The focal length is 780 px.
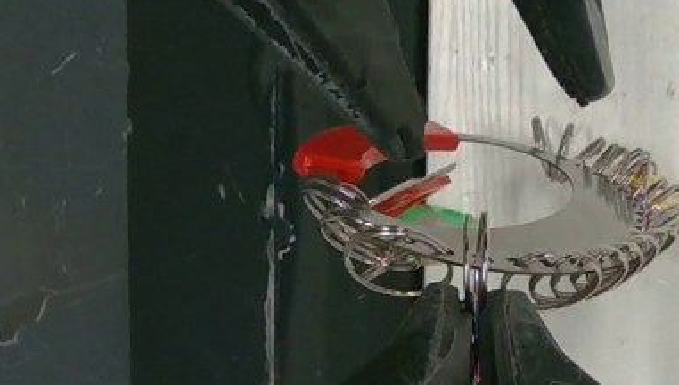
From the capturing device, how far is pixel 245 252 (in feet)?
1.136

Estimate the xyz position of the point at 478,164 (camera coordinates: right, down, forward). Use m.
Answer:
(0.056, -0.011, 0.303)

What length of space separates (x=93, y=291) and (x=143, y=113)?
0.085m

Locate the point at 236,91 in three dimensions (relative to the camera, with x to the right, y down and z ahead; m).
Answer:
(-0.042, -0.043, 0.343)

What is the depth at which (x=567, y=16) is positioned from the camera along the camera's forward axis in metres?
0.101

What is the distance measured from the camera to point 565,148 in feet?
0.934

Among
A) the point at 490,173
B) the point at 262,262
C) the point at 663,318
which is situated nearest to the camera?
the point at 663,318

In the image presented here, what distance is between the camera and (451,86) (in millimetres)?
306

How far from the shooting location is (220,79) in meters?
0.346

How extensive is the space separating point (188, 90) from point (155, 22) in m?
0.033

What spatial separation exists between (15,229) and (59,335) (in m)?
0.054

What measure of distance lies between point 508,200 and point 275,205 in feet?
0.330

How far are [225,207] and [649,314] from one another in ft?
0.601

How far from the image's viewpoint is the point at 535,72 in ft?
0.959

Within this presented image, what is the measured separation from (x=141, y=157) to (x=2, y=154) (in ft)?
0.244

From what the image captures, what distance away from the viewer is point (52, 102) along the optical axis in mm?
381

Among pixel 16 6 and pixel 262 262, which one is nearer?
pixel 262 262

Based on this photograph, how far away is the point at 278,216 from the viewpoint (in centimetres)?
33.9

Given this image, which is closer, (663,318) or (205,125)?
(663,318)

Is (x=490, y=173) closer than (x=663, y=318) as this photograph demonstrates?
No

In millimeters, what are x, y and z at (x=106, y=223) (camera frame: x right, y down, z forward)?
(-102, 14, 374)

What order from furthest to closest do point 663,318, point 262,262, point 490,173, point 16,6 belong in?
point 16,6, point 262,262, point 490,173, point 663,318

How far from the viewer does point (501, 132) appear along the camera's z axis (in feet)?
0.982
